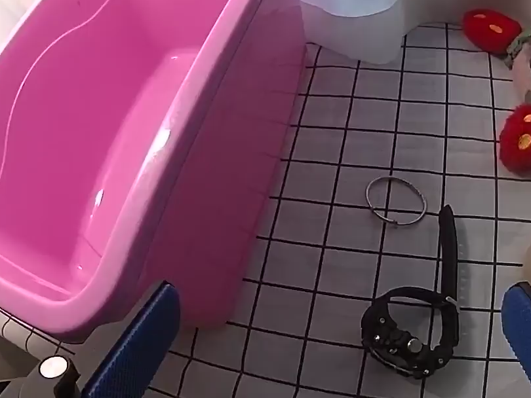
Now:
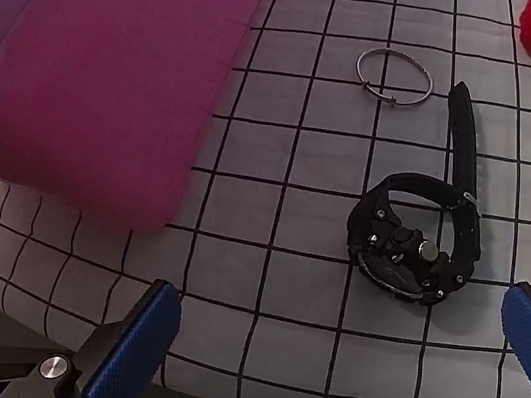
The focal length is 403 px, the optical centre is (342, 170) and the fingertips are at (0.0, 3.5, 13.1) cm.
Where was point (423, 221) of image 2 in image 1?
[418, 316]
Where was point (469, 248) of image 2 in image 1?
[451, 336]
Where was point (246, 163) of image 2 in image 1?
[284, 275]
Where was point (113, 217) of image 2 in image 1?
[184, 315]
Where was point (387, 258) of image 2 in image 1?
[387, 350]
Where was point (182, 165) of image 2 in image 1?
[235, 276]
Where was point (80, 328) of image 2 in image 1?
out of view
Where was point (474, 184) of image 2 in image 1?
[456, 288]
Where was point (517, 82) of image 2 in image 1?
[496, 195]
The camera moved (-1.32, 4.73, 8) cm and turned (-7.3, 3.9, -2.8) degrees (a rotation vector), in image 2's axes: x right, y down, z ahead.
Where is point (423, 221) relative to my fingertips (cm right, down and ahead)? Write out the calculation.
Same point in image 1: (418, 316)
Lens distortion: too large to triangulate
Estimated depth ≈ 23.0 cm
Right of the camera = (x - centre x) · depth / focal length = (423 - 342) · 23.0 / 403 = 4.6 cm
Down from the camera = (y - centre y) · depth / focal length = (221 - 170) · 23.0 / 403 = 2.9 cm
Offset = (right, down, depth) - fingertips = (4.6, 2.9, 23.0) - (0.0, 3.5, 13.1) = (4.6, -0.6, 9.9) cm
Between the fingers? no
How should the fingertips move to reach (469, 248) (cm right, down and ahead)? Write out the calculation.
Same point in image 1: (451, 336)
Lens distortion: too large to triangulate
Estimated depth ≈ 20.6 cm
Right of the camera ≈ 6.8 cm
Down from the camera ≈ 4.2 cm
Offset = (right, down, depth) - fingertips = (6.8, 4.2, 20.6) - (0.0, 3.5, 13.1) = (6.8, 0.7, 7.5) cm
Between the fingers? no
